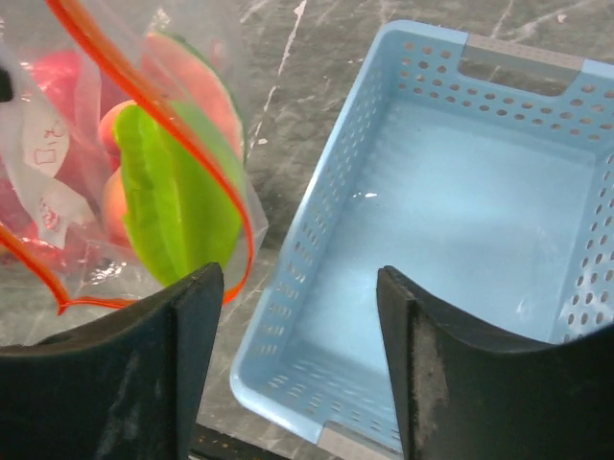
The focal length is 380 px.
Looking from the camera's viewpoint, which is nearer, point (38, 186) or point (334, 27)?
point (38, 186)

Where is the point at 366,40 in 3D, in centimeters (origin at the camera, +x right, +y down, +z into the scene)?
(5.3, -19.2, 38.6)

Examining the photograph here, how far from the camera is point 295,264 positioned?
26.8 cm

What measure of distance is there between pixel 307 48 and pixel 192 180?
0.28 meters

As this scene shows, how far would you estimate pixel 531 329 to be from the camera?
289 millimetres

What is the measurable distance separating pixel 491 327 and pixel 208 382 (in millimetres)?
279

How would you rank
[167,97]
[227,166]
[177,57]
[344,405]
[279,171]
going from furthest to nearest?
1. [279,171]
2. [344,405]
3. [177,57]
4. [227,166]
5. [167,97]

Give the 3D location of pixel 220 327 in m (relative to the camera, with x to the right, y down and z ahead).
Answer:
(-0.081, 0.086, 0.323)

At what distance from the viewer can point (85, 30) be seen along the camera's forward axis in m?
0.12

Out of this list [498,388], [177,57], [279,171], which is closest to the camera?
[498,388]

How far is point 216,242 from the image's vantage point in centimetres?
17.8

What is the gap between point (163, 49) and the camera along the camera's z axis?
0.23m

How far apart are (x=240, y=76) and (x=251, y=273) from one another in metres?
0.21

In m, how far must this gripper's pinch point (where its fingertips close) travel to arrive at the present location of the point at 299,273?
0.14

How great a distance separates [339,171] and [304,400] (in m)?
0.17

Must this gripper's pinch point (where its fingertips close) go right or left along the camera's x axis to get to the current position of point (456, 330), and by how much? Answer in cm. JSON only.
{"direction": "right", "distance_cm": 3.4}

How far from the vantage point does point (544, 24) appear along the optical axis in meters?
0.36

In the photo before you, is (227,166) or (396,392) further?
(227,166)

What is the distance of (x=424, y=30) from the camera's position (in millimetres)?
281

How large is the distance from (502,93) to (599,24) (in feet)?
0.53

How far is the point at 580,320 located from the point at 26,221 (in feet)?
1.12

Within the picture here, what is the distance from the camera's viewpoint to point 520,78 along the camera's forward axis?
0.28m

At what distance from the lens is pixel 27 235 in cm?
18.8

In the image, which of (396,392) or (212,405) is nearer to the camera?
(396,392)

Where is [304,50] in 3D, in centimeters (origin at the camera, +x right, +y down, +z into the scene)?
(-1.0, -18.5, 39.2)

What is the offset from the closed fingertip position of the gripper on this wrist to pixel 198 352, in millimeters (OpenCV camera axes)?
(-32, 21, -37)

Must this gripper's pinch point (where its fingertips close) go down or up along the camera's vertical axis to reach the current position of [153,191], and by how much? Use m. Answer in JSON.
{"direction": "up", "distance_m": 0.034}
